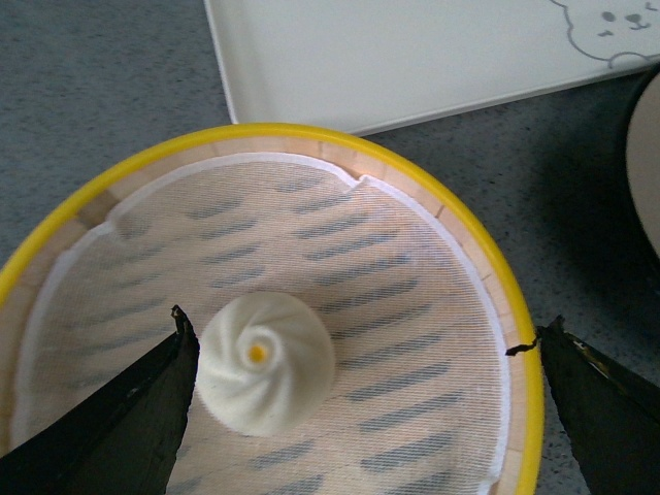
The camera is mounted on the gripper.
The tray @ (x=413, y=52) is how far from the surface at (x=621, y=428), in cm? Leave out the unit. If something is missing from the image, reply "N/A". 28.7
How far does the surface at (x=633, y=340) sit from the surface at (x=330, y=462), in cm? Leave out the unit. 17.6
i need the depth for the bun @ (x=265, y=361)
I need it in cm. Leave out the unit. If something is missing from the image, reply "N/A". 15.2
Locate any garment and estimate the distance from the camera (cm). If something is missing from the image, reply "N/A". N/A
